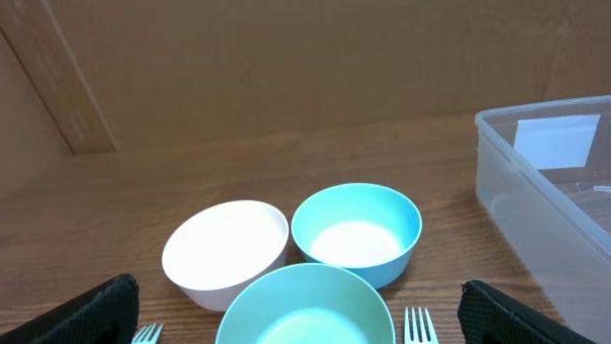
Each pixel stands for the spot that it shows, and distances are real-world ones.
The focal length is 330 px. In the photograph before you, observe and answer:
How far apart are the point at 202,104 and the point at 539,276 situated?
1.777 feet

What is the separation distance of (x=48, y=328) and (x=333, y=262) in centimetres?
28.1

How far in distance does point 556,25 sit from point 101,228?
0.734m

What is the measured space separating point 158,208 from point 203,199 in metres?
0.064

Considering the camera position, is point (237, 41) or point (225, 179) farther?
point (237, 41)

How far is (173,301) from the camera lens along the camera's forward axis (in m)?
0.312

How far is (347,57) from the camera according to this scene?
0.543 m

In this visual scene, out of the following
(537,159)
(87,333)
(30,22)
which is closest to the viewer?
(87,333)

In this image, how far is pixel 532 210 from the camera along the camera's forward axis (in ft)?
0.896

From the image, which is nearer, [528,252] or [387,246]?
[528,252]

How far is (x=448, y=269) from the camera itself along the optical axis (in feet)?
0.988

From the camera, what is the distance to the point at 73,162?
25.38 inches

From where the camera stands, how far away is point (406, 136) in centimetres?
54.2

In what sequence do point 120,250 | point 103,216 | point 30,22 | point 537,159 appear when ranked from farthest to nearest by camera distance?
point 30,22, point 103,216, point 120,250, point 537,159

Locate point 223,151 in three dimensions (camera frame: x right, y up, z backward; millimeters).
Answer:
(-147, 37, -588)

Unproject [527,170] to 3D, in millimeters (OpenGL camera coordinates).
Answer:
(178, 1, -262)

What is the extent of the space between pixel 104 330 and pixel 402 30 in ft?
1.809

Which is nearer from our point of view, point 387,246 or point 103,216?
point 387,246

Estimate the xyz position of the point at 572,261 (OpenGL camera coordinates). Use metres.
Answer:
(0.193, -0.065, -0.236)

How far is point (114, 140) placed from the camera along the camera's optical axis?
0.638 metres

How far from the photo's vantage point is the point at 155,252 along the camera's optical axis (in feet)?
1.234

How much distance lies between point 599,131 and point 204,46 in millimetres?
540

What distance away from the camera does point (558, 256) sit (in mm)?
250
